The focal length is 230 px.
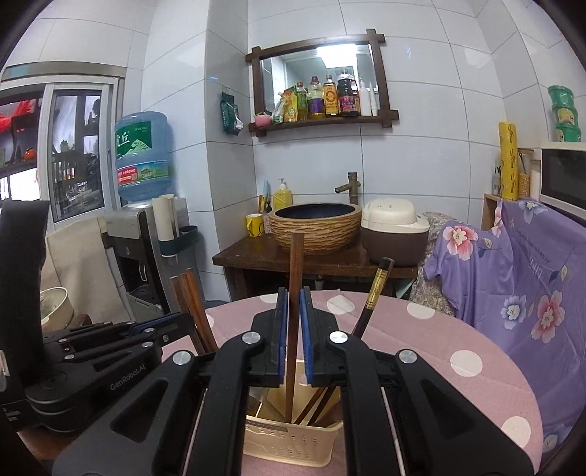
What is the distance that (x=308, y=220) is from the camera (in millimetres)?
771

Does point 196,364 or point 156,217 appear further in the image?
point 156,217

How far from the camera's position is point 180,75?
0.76 m

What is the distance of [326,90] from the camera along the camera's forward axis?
90.6 cm

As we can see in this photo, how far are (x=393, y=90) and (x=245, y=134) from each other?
0.82 m

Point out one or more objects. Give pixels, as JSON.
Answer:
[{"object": "holder", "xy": [293, 439]}]

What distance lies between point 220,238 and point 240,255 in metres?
0.14

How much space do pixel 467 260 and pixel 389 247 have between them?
27.9 cm

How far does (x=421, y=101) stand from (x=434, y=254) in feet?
2.55

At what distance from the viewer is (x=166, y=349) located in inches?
14.87

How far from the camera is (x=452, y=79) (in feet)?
2.39

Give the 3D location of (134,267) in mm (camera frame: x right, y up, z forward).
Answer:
(-751, -148, 867)

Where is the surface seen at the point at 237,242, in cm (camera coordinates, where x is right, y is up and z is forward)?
(-26.9, -2.9, 107.0)

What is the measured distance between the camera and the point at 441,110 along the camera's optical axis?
81.8 centimetres

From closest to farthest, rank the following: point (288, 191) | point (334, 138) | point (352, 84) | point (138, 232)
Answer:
point (138, 232) → point (352, 84) → point (334, 138) → point (288, 191)

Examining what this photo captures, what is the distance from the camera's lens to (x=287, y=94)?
97.0cm

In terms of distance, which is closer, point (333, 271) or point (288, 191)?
point (333, 271)

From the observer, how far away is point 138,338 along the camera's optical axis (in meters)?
0.10
